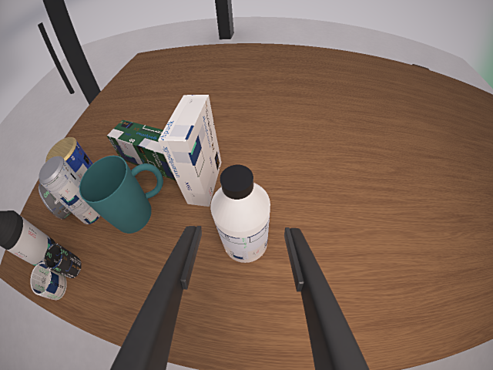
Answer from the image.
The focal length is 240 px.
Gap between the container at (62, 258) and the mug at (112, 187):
88 mm
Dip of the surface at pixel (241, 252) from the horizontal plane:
90°
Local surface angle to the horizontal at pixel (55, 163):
1°
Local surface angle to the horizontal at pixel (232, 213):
59°
